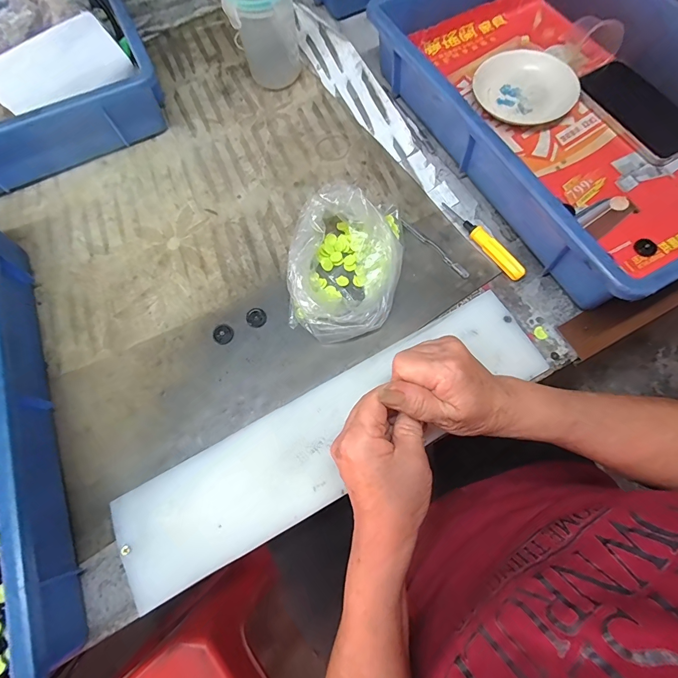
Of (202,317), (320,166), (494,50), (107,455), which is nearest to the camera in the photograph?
(107,455)

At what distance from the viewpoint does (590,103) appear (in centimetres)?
44.3

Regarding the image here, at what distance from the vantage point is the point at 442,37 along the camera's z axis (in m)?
0.49

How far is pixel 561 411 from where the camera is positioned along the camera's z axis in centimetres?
28.6

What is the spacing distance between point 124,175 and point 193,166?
0.08 metres

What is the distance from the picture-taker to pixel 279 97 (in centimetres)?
48.5

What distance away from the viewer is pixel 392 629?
0.23 meters

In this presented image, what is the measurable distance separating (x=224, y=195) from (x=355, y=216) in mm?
167

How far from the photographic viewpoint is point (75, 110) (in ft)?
1.31

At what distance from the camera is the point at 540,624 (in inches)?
8.31

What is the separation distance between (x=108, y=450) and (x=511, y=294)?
41.5cm

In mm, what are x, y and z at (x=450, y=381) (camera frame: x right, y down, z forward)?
(77, 30, 260)

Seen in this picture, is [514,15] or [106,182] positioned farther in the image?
[514,15]

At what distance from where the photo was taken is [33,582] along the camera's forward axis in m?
0.26

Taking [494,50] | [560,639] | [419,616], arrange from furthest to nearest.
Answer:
[494,50] → [419,616] → [560,639]

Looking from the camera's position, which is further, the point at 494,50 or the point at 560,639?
the point at 494,50

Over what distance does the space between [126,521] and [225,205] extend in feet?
1.10

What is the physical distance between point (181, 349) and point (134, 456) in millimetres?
107

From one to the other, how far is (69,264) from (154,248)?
0.312 feet

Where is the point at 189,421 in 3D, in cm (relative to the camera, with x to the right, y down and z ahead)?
(-14.2, 7.8, 35.5)

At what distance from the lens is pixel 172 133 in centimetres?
47.4

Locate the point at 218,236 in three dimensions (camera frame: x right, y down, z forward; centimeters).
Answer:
(-13.6, -11.6, 42.4)

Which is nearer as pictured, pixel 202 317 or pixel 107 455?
pixel 107 455
